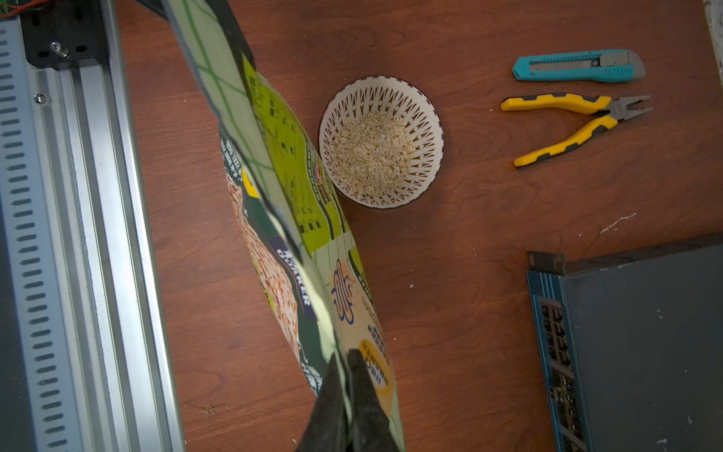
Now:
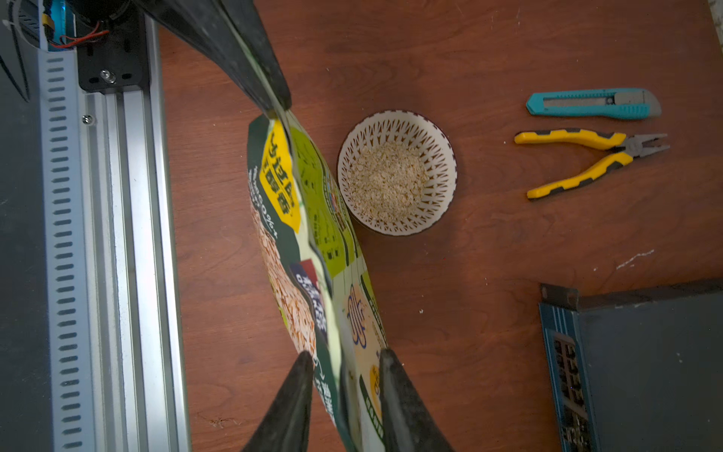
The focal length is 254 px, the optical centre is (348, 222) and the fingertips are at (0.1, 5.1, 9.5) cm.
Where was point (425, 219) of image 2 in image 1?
[412, 190]
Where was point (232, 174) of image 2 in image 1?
[207, 153]
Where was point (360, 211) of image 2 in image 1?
[345, 186]
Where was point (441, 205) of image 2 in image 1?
[428, 175]
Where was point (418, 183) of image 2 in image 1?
[404, 154]
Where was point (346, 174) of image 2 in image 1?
[329, 147]
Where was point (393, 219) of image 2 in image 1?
[379, 193]
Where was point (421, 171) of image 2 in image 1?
[407, 142]
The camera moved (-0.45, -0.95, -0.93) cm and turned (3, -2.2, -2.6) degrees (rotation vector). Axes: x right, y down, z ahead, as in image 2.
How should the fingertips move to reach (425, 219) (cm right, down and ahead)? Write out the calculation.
Match in image 1: (412, 190)
Lens distortion: small, but non-square pixels can throw off triangulation
Depth by eye ≈ 25.0 cm
Right of the camera = (x − centre x) × depth ÷ focal length = (425 − 348) × 25.0 ÷ 254 = 7.6 cm
Down from the camera = (y − centre y) × depth ÷ focal length = (219 − 222) × 25.0 ÷ 254 = -0.3 cm
Offset = (right, down, depth) − fingertips = (7.6, -0.3, 25.0) − (0.1, 5.1, 9.5) = (7.5, -5.4, 15.5) cm
Between the fingers? no
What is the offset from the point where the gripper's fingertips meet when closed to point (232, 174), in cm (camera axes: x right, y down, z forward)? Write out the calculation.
Match in image 1: (207, 153)
Lens distortion: small, but non-square pixels can throw off triangulation
Depth by eye ≈ 28.8 cm
Right of the camera ≈ -13.2 cm
Down from the camera ≈ -5.1 cm
Offset = (right, down, depth) − fingertips = (-13.2, -5.1, 28.8) − (0.1, 5.1, 9.5) = (-13.3, -10.2, 19.3) cm
Between the fingers? no
